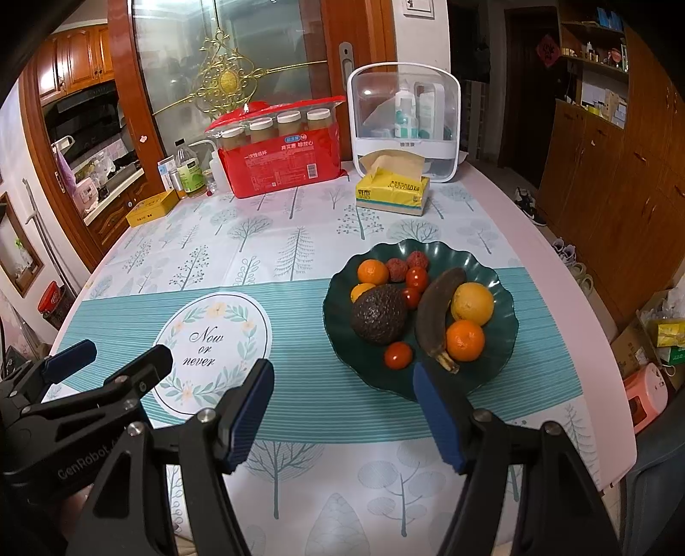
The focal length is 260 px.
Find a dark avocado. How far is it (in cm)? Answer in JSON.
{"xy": [379, 311], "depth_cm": 26.7}
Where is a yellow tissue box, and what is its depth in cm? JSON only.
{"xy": [158, 205], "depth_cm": 61.6}
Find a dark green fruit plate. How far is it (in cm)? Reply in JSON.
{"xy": [364, 358], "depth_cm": 27.4}
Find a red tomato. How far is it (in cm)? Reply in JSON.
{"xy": [417, 276], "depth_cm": 32.3}
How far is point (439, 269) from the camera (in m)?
0.36
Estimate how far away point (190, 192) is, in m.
0.68
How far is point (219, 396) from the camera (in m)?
0.27
